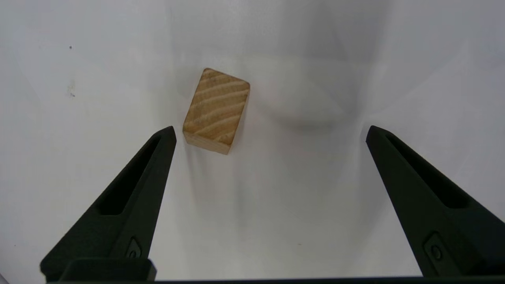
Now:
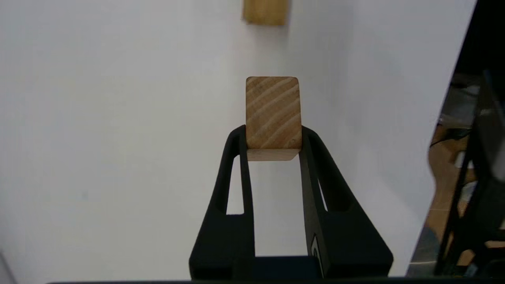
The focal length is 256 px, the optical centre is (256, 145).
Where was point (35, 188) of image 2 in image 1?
out of view
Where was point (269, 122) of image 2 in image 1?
moved
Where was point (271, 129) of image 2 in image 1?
moved
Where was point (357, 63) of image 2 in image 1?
out of view
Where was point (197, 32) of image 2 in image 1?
out of view
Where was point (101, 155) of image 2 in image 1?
out of view
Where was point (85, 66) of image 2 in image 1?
out of view
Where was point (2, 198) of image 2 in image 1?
out of view
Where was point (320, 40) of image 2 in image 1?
out of view
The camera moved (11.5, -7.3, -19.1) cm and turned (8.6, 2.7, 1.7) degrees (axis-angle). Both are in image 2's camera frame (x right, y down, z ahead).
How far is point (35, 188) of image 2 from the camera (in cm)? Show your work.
Match in image 1: out of view, so can't triangulate
Estimated depth ≈ 33.6 cm
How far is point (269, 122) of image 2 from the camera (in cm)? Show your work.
Match in image 1: it moved, so can't triangulate
Estimated depth ≈ 11.2 cm
